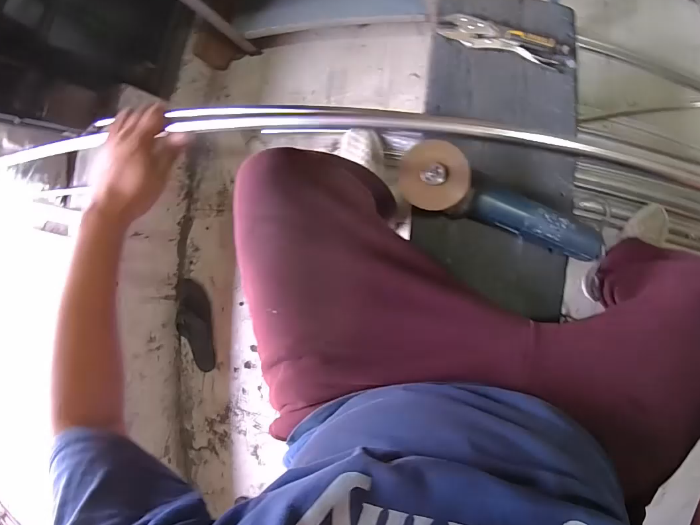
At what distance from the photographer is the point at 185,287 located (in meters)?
1.236

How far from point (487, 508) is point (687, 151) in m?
1.028

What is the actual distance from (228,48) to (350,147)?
0.559 meters

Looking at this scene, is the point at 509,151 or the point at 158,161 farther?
the point at 509,151

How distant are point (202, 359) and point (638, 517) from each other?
4.012ft

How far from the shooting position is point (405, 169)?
1.742 feet

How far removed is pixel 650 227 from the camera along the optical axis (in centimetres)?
80.4

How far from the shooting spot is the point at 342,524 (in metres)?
0.221

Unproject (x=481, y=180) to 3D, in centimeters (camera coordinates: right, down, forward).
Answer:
(20.0, -13.1, 60.4)

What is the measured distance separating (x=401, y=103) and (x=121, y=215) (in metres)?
0.838

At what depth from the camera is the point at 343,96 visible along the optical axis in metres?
1.083

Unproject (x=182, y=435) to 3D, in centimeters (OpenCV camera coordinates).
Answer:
(-59.6, 57.6, 123.9)

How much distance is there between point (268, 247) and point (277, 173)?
94 mm

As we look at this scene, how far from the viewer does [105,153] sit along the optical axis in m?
0.416

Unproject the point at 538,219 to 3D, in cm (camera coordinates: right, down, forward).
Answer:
(25.4, -6.4, 51.3)

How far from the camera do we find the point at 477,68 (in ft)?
1.955

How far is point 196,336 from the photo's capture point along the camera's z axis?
1.217 m

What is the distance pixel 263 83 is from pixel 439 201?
89.6 centimetres

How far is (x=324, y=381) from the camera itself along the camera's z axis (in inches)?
17.06
